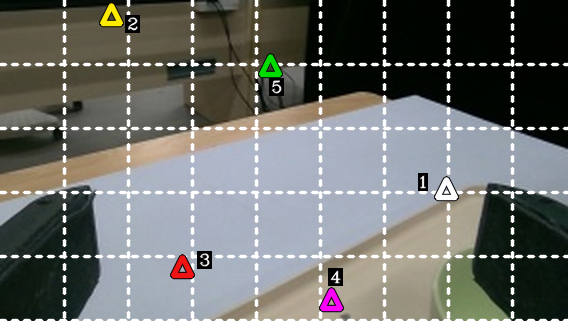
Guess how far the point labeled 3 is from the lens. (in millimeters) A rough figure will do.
301 mm
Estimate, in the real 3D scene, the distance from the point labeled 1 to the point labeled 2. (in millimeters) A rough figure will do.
1143 mm
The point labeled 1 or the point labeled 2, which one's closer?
the point labeled 1
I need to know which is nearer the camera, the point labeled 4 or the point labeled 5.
the point labeled 4
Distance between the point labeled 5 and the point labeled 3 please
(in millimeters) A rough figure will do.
1461 mm
